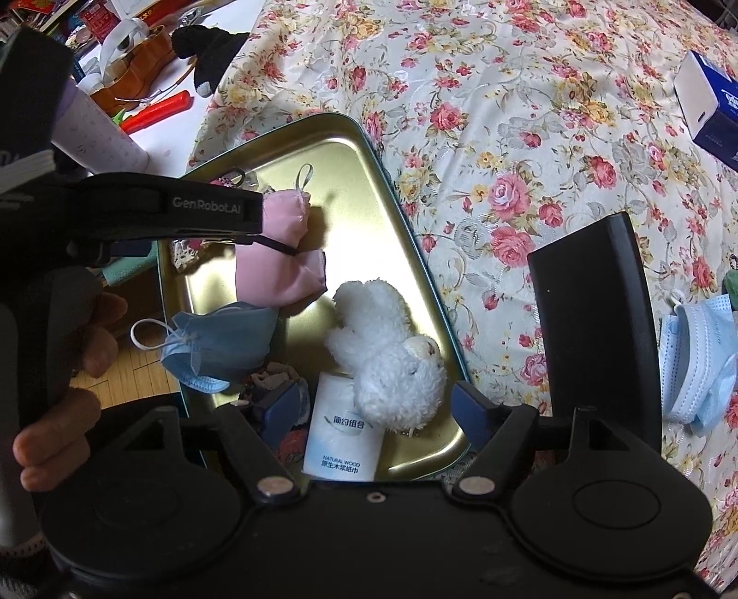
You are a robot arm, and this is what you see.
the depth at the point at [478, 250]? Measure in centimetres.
around 19.9 cm

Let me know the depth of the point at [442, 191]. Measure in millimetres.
around 214 mm

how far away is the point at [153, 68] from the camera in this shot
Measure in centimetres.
around 35.3 cm

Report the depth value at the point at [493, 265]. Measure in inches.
around 7.7 in

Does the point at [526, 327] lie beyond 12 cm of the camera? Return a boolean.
true

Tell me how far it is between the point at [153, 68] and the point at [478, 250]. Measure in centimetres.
around 54.5 cm

